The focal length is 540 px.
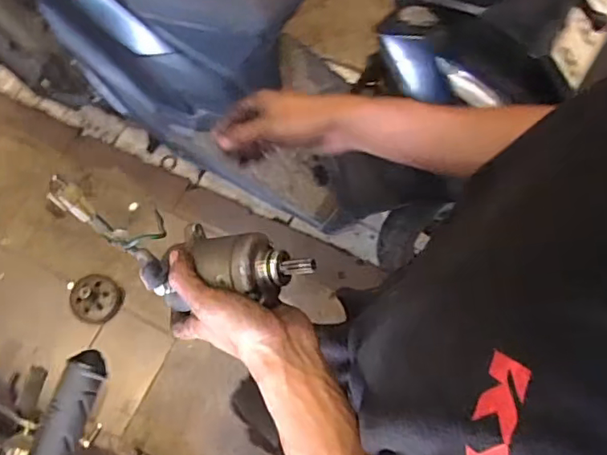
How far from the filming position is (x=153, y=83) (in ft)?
3.917

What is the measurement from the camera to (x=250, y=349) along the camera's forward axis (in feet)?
1.319

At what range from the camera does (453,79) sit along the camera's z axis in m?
0.733

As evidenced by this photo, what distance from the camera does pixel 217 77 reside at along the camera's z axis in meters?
1.180

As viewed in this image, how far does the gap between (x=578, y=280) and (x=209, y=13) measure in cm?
97.5

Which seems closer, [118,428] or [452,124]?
[452,124]

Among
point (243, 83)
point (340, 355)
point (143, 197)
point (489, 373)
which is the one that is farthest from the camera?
point (143, 197)

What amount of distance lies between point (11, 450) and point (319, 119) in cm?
90.7

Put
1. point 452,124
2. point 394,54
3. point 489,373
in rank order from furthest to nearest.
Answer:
1. point 394,54
2. point 452,124
3. point 489,373

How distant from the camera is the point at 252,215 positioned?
65.99 inches

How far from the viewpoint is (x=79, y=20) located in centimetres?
110.0

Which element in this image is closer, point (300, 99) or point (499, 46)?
point (300, 99)

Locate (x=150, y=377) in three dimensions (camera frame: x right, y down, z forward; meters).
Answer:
(-0.433, 0.424, 1.505)

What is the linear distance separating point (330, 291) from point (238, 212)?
0.378m

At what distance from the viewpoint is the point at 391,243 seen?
129.2 centimetres

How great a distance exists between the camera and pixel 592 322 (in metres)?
0.181

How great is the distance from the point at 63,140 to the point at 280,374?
1617 millimetres

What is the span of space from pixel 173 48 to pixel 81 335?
0.847 metres

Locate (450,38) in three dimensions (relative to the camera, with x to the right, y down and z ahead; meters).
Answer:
(0.184, -0.239, 0.707)

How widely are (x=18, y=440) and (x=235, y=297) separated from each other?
0.900 meters

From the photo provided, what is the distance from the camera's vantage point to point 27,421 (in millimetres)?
1131

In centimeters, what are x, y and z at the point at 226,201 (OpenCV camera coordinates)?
(-24.5, -8.1, 169.8)

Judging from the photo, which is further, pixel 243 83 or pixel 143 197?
pixel 143 197
